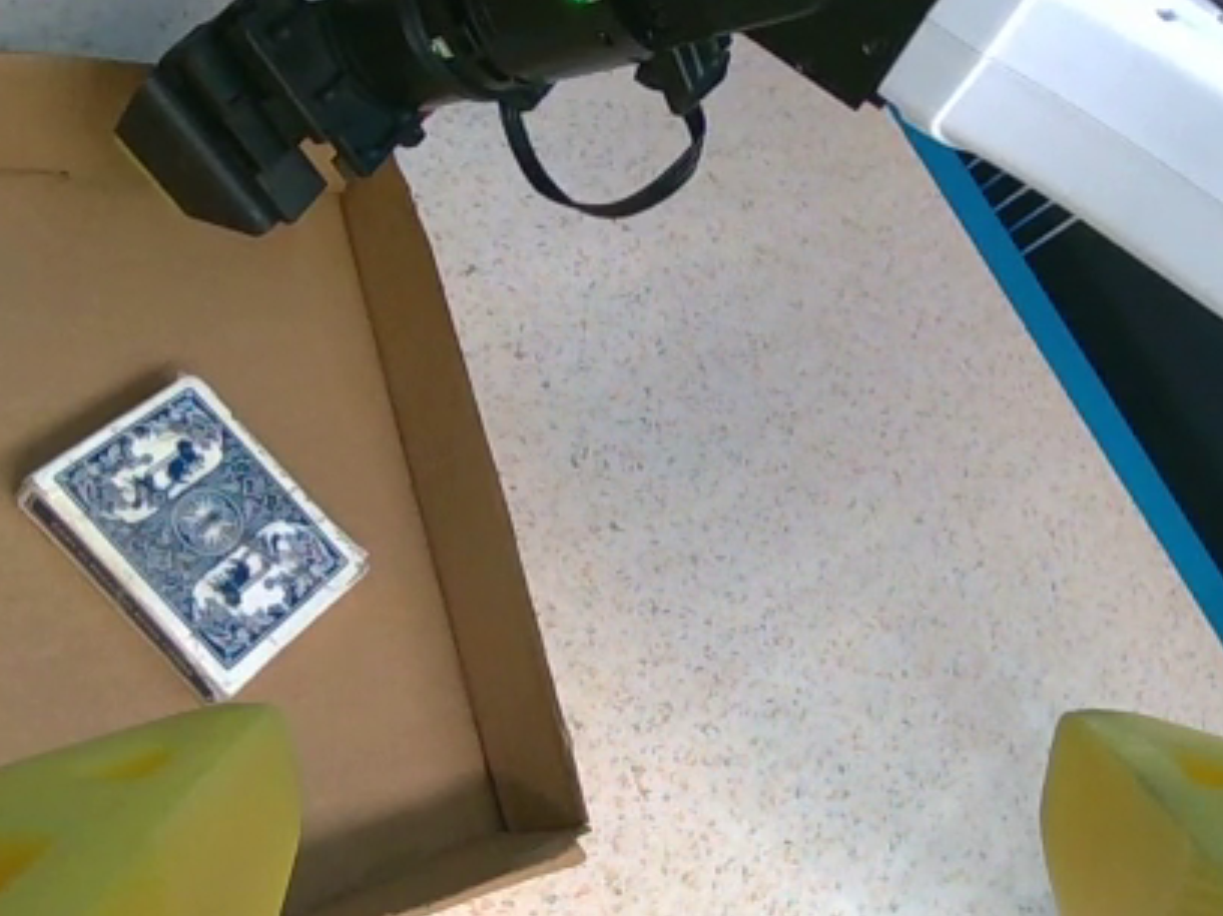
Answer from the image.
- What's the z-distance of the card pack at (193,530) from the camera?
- 37.0 cm.
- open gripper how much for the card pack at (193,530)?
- 9.0 cm wide.
